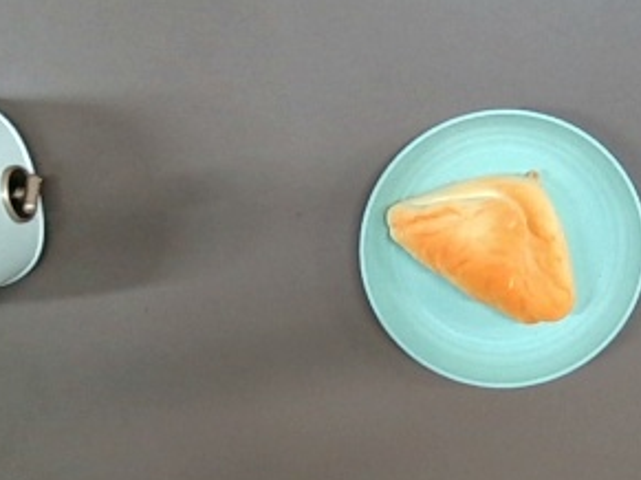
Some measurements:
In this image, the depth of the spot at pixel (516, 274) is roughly 22.1 in.
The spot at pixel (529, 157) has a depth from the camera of 22.6 in.
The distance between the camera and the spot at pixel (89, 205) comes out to 25.4 in.
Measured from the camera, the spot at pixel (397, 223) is 22.9 in away.
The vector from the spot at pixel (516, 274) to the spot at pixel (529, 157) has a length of 3.2 in.
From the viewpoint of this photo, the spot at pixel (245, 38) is 23.5 in away.
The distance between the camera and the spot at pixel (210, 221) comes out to 24.9 in.
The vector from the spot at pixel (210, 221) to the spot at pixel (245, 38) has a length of 5.2 in.
